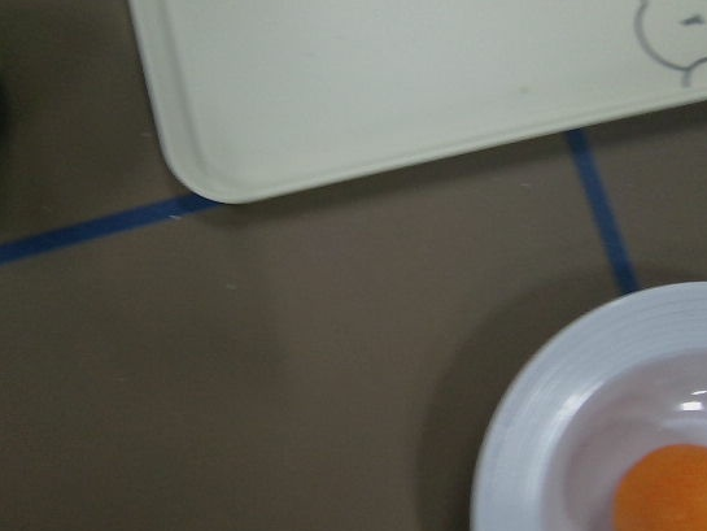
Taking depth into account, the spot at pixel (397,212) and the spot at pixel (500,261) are 0.056 meters apart.
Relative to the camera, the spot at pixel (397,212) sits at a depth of 0.304 meters.
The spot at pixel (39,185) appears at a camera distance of 0.301 meters.
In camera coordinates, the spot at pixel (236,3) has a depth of 0.312 meters.
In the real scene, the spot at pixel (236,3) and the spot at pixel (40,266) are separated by 0.169 meters, point to point.
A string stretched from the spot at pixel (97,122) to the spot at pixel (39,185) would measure 0.043 meters.
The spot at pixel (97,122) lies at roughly 0.304 meters from the camera.
